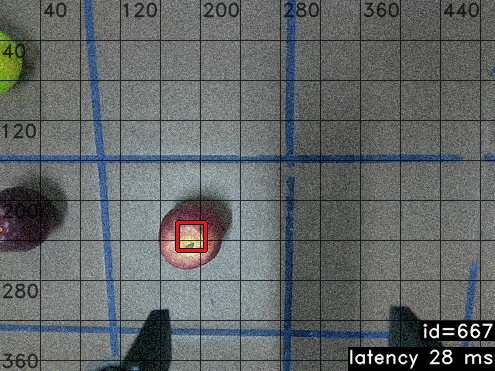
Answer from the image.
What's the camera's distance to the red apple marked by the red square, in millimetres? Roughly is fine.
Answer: 400
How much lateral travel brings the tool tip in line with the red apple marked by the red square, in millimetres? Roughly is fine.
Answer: 79 left
